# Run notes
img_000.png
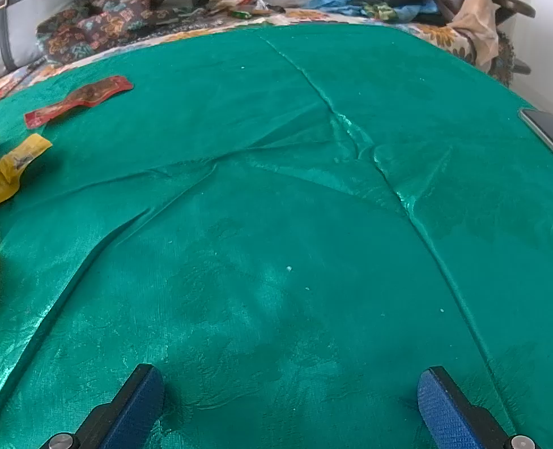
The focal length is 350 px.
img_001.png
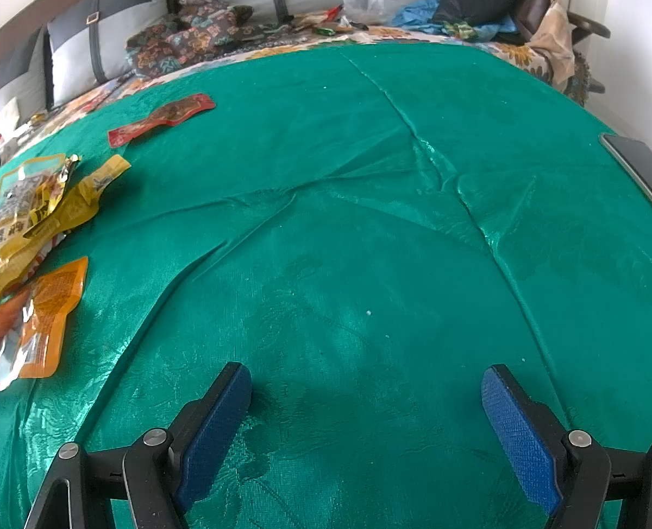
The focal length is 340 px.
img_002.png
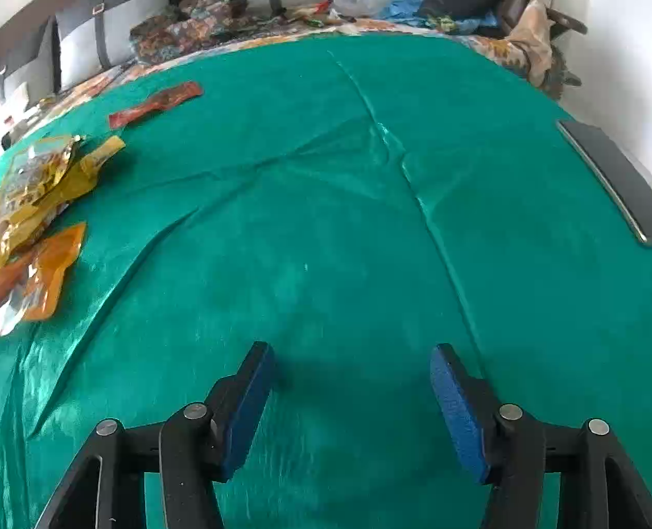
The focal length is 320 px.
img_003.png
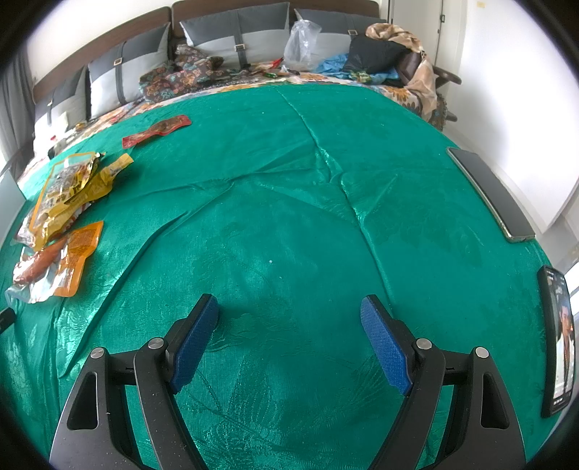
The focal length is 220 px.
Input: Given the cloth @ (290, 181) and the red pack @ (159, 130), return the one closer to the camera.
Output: The cloth.
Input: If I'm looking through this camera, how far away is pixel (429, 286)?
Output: 12 cm.
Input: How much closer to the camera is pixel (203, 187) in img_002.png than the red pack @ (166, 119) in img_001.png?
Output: 8 cm.
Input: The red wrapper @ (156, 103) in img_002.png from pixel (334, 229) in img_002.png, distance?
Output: 30 cm.
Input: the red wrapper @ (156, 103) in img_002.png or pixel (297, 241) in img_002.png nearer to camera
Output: Pixel (297, 241) in img_002.png.
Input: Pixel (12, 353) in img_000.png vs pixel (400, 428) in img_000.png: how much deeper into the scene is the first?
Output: 2 cm.
